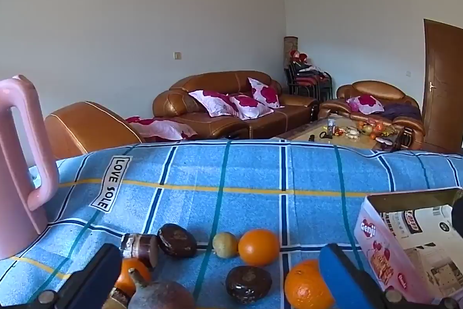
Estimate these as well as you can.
Question: select one, left or right: which side of the orange @ (x=307, y=292) is the small yellow fruit @ (x=225, y=242) on in the picture?
A) left
B) right
Answer: A)

Question: Across the image, toward the small yellow fruit @ (x=225, y=242), which way does the blue plaid cloth @ (x=305, y=191) need to go? Left or right?
A) right
B) left
Answer: B)

Question: relative to the camera, is the blue plaid cloth @ (x=305, y=191) farther or closer than the orange @ (x=307, y=292)?
A) farther
B) closer
Answer: A)

